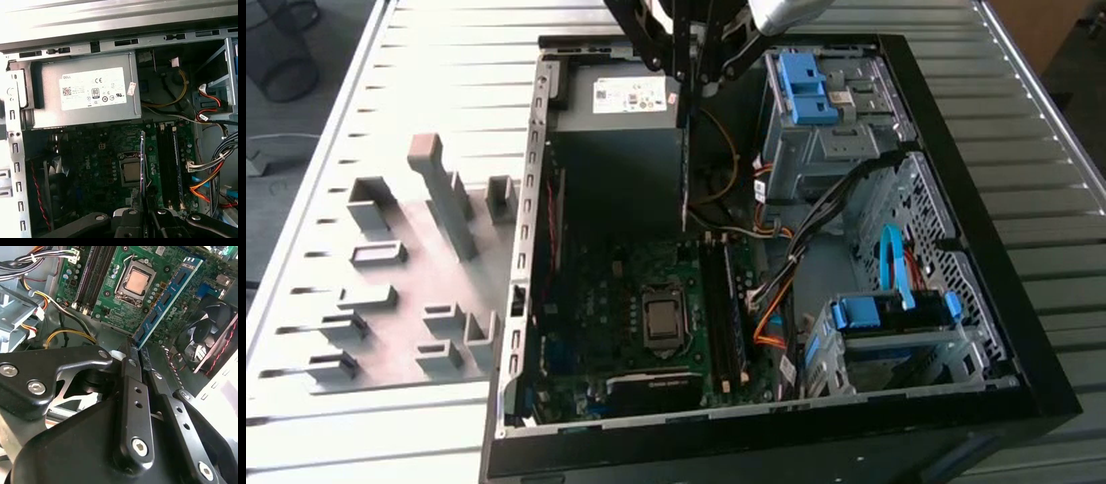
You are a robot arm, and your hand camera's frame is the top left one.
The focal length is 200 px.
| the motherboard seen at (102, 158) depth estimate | 375 mm |
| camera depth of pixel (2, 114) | 407 mm |
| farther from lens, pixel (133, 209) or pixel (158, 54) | pixel (158, 54) |
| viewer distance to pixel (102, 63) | 234 mm |
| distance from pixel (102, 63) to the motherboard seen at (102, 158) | 199 mm |
